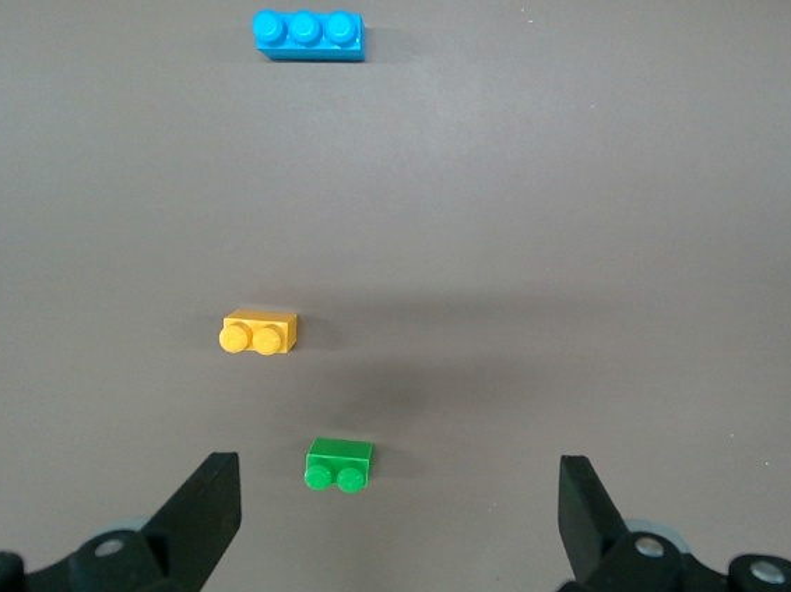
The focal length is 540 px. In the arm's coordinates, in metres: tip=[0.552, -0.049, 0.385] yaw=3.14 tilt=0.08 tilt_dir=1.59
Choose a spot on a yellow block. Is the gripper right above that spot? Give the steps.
Yellow block: at (260, 333)
Where the gripper would land: (425, 260)
Offset right in the image ≈ -0.156 m
Offset up in the image ≈ -0.057 m
Image right, in the arm's axes = (cos(yaw), sin(yaw)) = (cos(3.14), sin(3.14)) = (-1.000, 0.002)
Image up, in the arm's axes = (-sin(yaw), cos(yaw)) = (-0.002, -1.000)
Move = offset right · image right + offset up · image up = -0.156 · (-1.000, 0.002) + (-0.057) · (-0.002, -1.000) = (0.156, 0.057) m
Goal = tip + move = (0.552, -0.049) + (0.156, 0.057) = (0.708, 0.008) m
Length of the move = √(0.156² + 0.057²) = 0.166 m
Lined up (within 0.02 m)? 0.166 ≥ 0.02, so no
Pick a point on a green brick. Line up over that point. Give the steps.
Green brick: at (340, 462)
Where the gripper would land: (425, 260)
Offset right in the image ≈ -0.090 m
Offset up in the image ≈ -0.197 m
Image right, in the arm's axes = (cos(yaw), sin(yaw)) = (cos(3.14), sin(3.14)) = (-1.000, 0.002)
Image up, in the arm's axes = (-sin(yaw), cos(yaw)) = (-0.002, -1.000)
Move = offset right · image right + offset up · image up = -0.090 · (-1.000, 0.002) + (-0.197) · (-0.002, -1.000) = (0.090, 0.197) m
Goal = tip + move = (0.552, -0.049) + (0.090, 0.197) = (0.642, 0.148) m
Length of the move = √(0.090² + 0.197²) = 0.217 m
Lined up before moving (within 0.02 m)? 0.217 ≥ 0.02, so no
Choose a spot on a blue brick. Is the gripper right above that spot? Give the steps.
Blue brick: at (308, 37)
Where the gripper would land: (425, 260)
Offset right in the image ≈ -0.096 m
Offset up in the image ≈ 0.208 m
Image right, in the arm's axes = (cos(yaw), sin(yaw)) = (cos(3.14), sin(3.14)) = (-1.000, 0.002)
Image up, in the arm's axes = (-sin(yaw), cos(yaw)) = (-0.002, -1.000)
Move = offset right · image right + offset up · image up = -0.096 · (-1.000, 0.002) + 0.208 · (-0.002, -1.000) = (0.096, -0.208) m
Goal = tip + move = (0.552, -0.049) + (0.096, -0.208) = (0.648, -0.257) m
Length of the move = √(0.096² + (-0.208)²) = 0.229 m
Lined up (within 0.02 m)? 0.229 ≥ 0.02, so no
